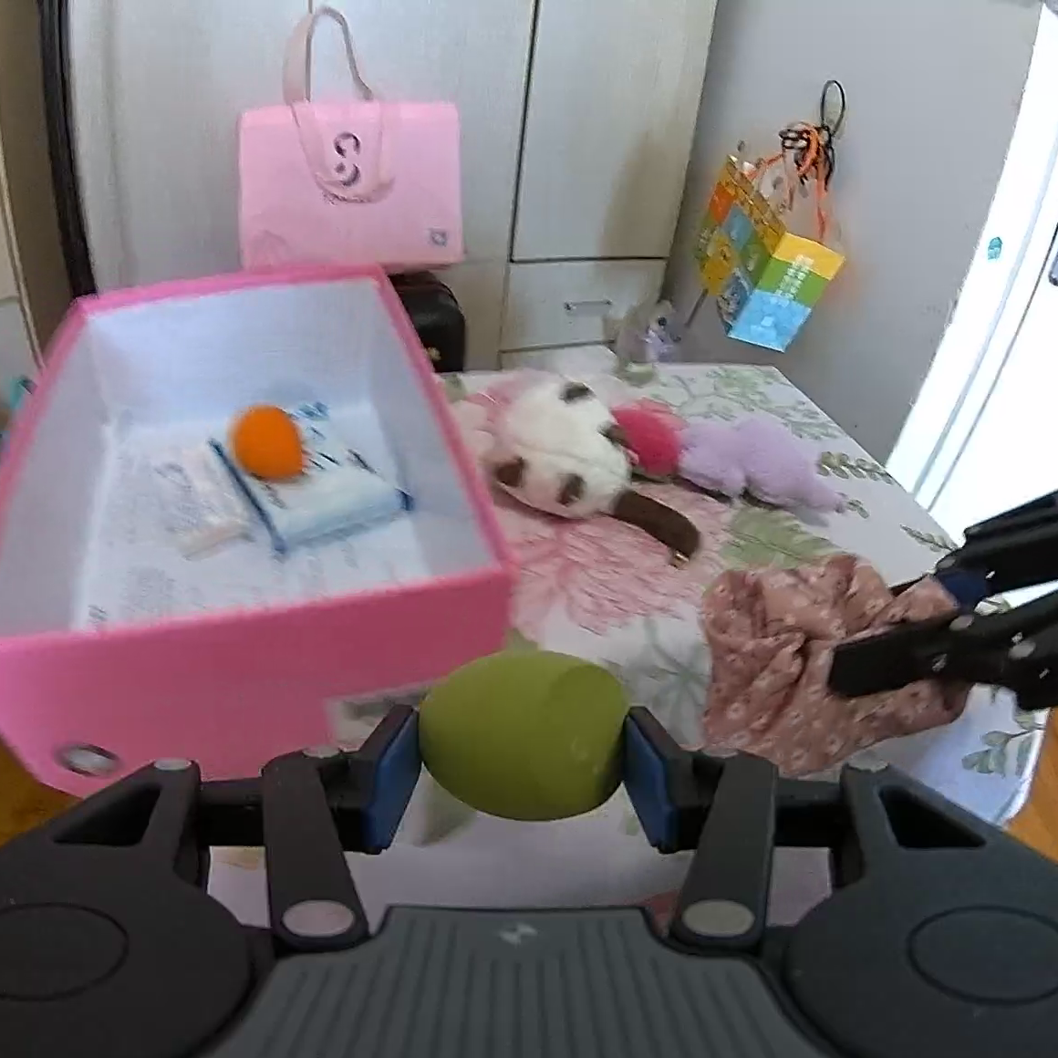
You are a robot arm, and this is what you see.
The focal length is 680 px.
1. Which border of the frame, right or left, lies nearest the pink box at column 103, row 652?
left
2. Would a depth camera at this viewpoint give the pink flowery scrunchie a lesser depth reading than the green sponge egg at column 518, row 731?
no
3. If you reflected this image in a mirror held along its bottom edge, would the reflection show the pink flowery scrunchie to the left or right of the green sponge egg at column 518, row 731?
right
4. After turning the image a quarter turn clockwise, would the green sponge egg at column 518, row 731 sit below or above the pink flowery scrunchie?
above
5. If you set aside whichever of the green sponge egg at column 518, row 731 and the pink flowery scrunchie is farther from the camera, is the pink flowery scrunchie what remains?
no
